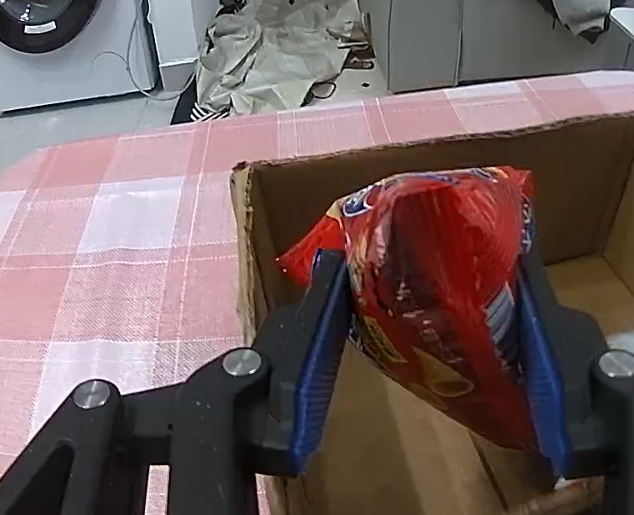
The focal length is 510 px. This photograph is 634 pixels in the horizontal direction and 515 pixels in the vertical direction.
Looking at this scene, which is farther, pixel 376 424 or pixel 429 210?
pixel 376 424

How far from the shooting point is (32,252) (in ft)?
1.30

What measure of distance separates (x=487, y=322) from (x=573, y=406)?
0.102ft

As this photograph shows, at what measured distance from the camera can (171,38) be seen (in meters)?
1.51

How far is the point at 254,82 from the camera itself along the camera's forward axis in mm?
1614

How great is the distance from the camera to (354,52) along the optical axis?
1.75 metres

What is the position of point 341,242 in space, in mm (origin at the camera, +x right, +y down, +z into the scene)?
(6, -3, 115)

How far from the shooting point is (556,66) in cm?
136.3

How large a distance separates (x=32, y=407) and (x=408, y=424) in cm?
23.9

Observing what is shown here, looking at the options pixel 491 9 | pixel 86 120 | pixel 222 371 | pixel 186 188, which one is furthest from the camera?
pixel 86 120

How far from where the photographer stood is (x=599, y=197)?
276 millimetres

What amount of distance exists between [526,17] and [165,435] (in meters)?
1.50

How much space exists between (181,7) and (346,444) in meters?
1.53

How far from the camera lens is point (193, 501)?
0.06 metres

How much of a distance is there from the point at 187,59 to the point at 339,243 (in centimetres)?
164.6

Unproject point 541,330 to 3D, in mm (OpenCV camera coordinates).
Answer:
(37, 14, 80)

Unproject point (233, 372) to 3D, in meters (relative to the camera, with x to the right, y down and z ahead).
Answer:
(-0.013, 0.018, 0.078)

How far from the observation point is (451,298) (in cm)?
9.4

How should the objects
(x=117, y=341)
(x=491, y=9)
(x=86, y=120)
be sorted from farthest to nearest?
(x=86, y=120) > (x=491, y=9) > (x=117, y=341)

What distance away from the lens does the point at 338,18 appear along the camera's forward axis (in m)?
1.92

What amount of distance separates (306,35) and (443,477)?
1.89m

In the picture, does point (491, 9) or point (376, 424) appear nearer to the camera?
point (376, 424)

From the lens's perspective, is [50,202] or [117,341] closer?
[117,341]
